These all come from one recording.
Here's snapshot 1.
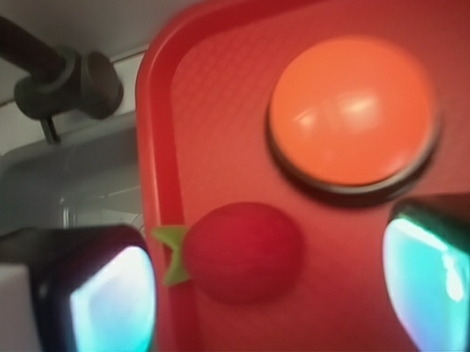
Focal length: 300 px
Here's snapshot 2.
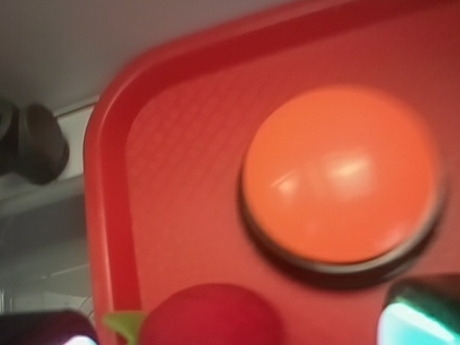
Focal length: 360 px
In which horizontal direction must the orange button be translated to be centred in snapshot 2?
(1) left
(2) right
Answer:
(1)
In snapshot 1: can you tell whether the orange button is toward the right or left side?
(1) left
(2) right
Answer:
(2)
